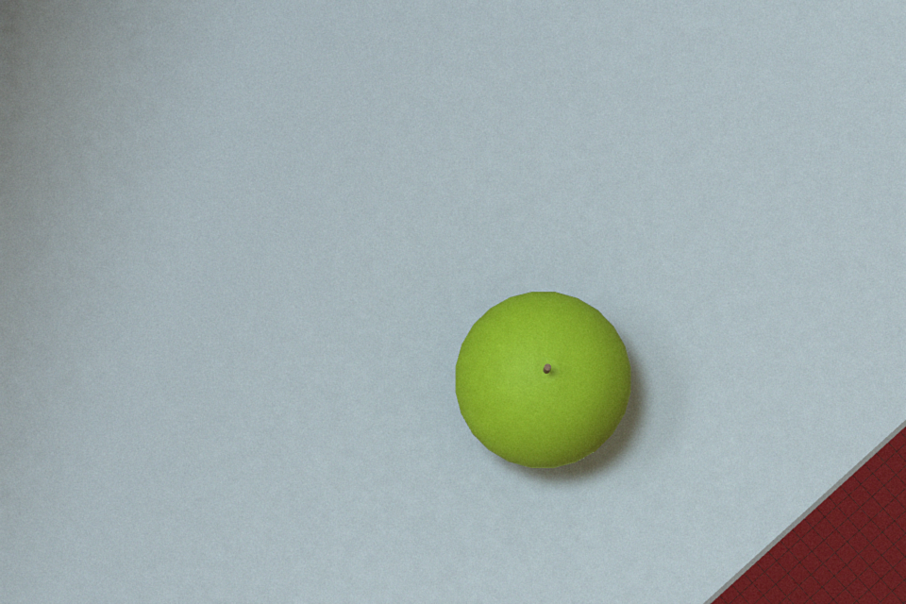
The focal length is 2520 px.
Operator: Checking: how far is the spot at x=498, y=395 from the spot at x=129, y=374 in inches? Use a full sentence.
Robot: The spot at x=129, y=374 lies at a distance from the spot at x=498, y=395 of about 6.0 inches.
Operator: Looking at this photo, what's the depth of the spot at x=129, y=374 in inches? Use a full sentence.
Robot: The distance between the lens and the spot at x=129, y=374 is 38.5 inches.
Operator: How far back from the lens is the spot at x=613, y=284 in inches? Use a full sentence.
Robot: Judging by eye, the spot at x=613, y=284 is 38.7 inches from the camera.
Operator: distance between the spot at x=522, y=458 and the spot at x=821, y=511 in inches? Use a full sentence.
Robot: As the crow flies, the spot at x=522, y=458 to the spot at x=821, y=511 is 37.4 inches.
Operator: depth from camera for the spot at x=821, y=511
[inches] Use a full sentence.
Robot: The camera sees the spot at x=821, y=511 at a depth of 72.6 inches.
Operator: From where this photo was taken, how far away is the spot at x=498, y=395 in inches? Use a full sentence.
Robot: From where the picture was taken, the spot at x=498, y=395 is about 36.2 inches away.
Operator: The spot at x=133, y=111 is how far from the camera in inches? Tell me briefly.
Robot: The depth of the spot at x=133, y=111 is 39.1 inches.
